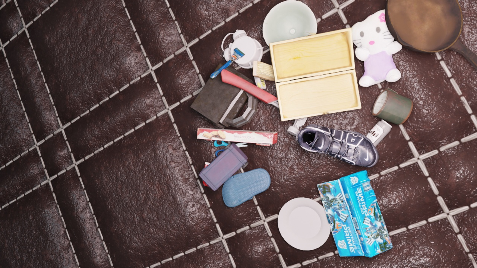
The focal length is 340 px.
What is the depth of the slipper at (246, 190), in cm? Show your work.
Opposite edges: (222, 197), (268, 173)
True span across the view ~ 18.1 cm
Apparent span = sqrt((268 - 222)**2 + (197 - 173)**2) = 52 px
Distance = focal length * true span / apparent span = 340 * 18.1 / 52 = 118.3 cm
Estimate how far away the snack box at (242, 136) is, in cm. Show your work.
Opposite edges: (197, 134), (277, 139)
True span across the view ~ 27.9 cm
Apparent span = sqrt((277 - 197)**2 + (139 - 134)**2) = 80 px
Distance = focal length * true span / apparent span = 340 * 27.9 / 80 = 118.6 cm
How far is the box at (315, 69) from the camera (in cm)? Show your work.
Opposite edges: (274, 81), (355, 68)
True span across the view ~ 25.3 cm
Apparent span = sqrt((355 - 274)**2 + (81 - 68)**2) = 82 px
Distance = focal length * true span / apparent span = 340 * 25.3 / 82 = 104.9 cm
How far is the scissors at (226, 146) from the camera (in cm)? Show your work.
Opposite edges: (215, 151), (247, 146)
True span across the view ~ 11.6 cm
Apparent span = sqrt((247 - 215)**2 + (151 - 146)**2) = 32 px
Distance = focal length * true span / apparent span = 340 * 11.6 / 32 = 123.2 cm
